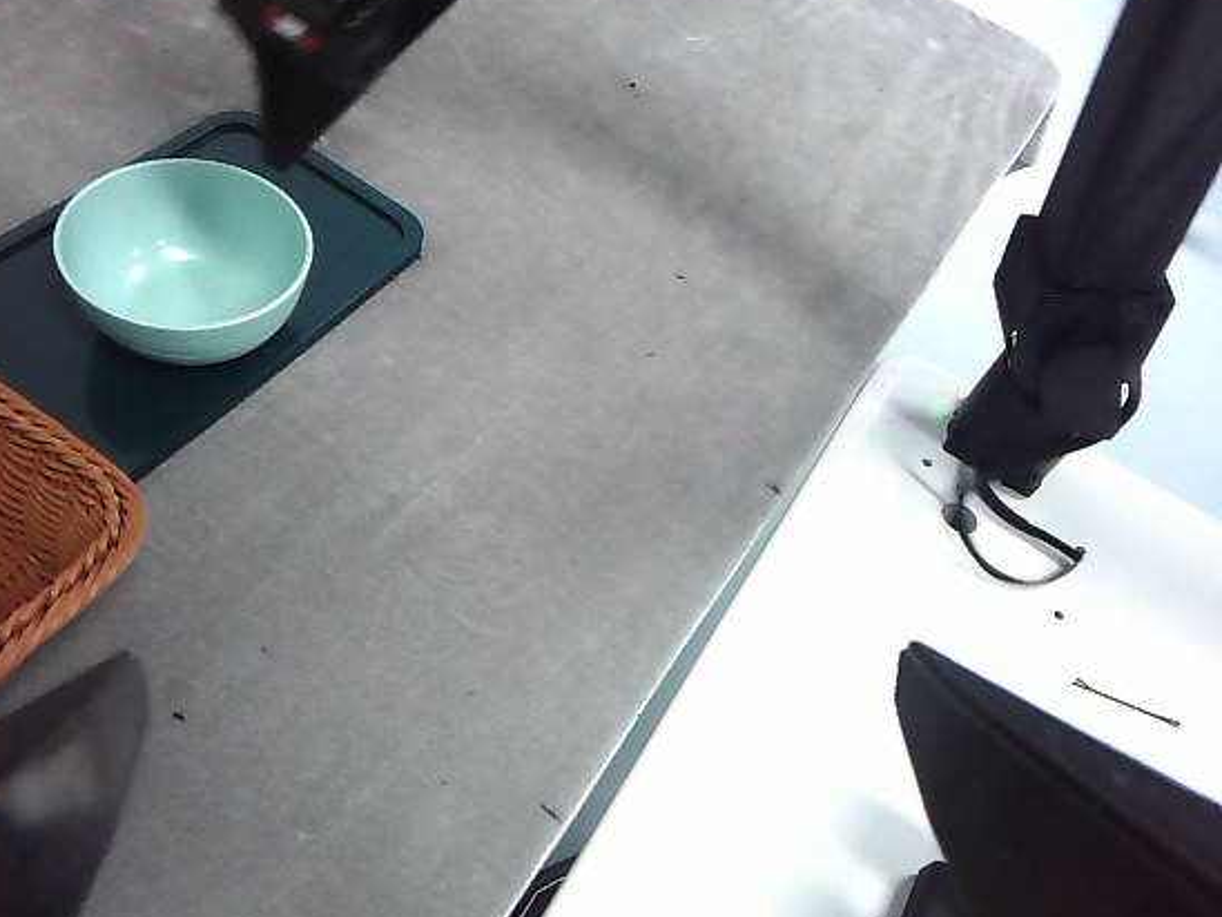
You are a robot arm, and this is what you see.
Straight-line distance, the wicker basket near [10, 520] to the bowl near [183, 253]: 187mm.
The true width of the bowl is 120mm.
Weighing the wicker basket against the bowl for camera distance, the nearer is the wicker basket.
